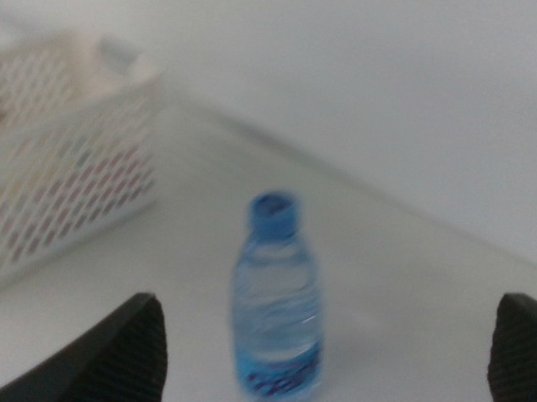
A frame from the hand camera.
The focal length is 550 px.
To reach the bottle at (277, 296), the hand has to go left.
